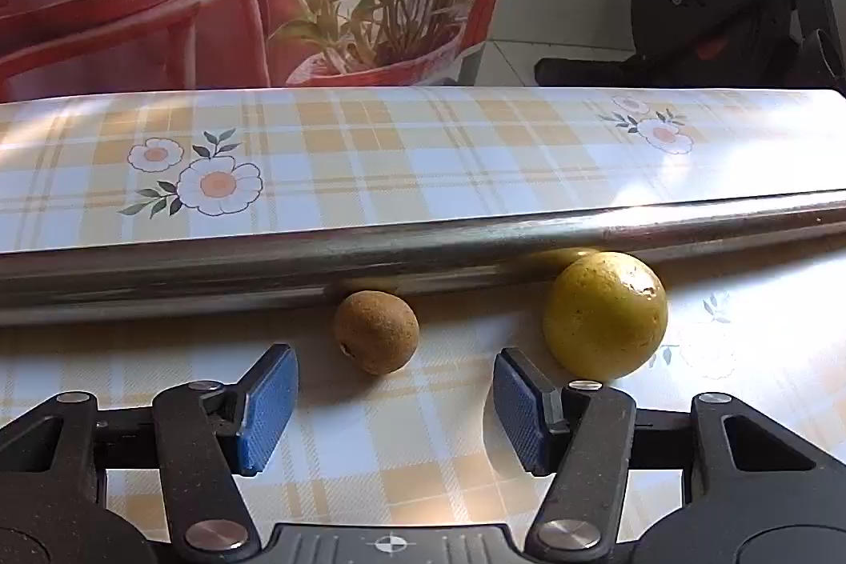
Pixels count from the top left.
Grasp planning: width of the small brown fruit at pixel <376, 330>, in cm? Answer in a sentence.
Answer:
The physical width of the small brown fruit at pixel <376, 330> comes out to 2.6 cm.
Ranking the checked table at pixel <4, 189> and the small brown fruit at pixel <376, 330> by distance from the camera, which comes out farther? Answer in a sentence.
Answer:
Depth comparison of the checked table at pixel <4, 189> and the small brown fruit at pixel <376, 330>: the farther is the checked table.
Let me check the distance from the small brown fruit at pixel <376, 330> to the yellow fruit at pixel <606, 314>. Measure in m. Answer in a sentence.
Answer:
As the crow flies, the small brown fruit at pixel <376, 330> to the yellow fruit at pixel <606, 314> is 0.079 m.
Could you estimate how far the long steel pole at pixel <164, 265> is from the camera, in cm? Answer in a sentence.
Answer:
From the viewpoint of this photo, the long steel pole at pixel <164, 265> is 19.2 cm away.
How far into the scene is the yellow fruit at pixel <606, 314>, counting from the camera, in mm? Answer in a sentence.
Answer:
The yellow fruit at pixel <606, 314> sits 195 mm from the camera.
